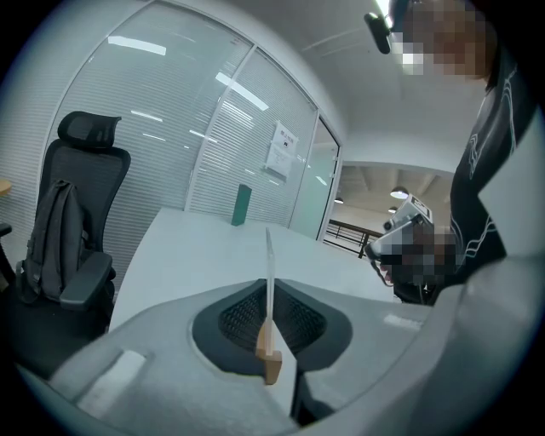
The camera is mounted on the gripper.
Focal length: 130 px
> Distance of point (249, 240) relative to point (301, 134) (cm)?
133.2
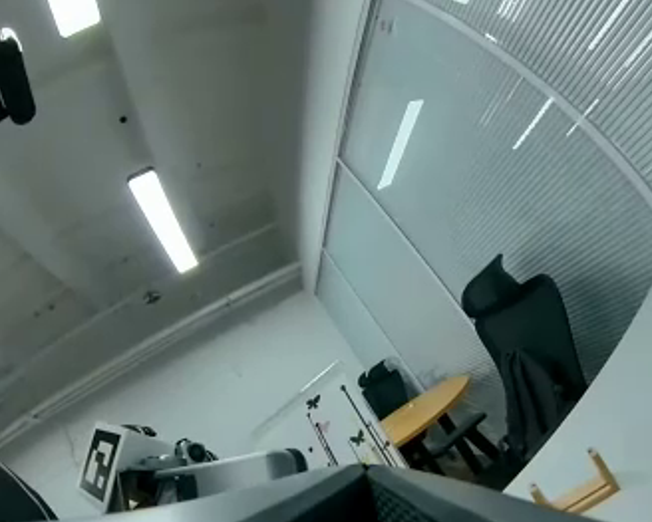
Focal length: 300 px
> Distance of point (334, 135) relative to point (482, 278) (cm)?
135.9
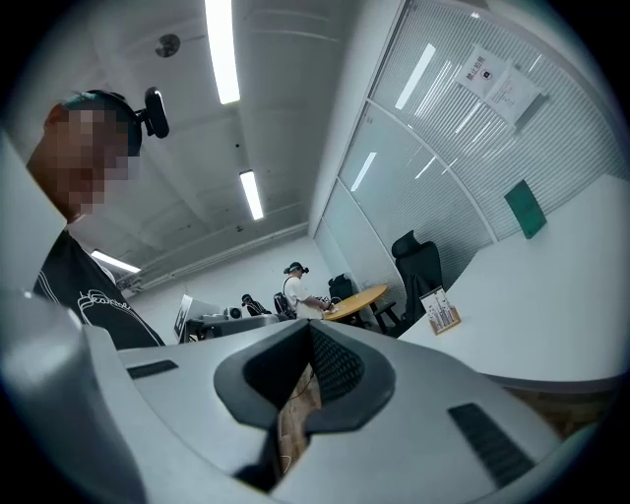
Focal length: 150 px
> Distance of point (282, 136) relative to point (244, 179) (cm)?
115.8
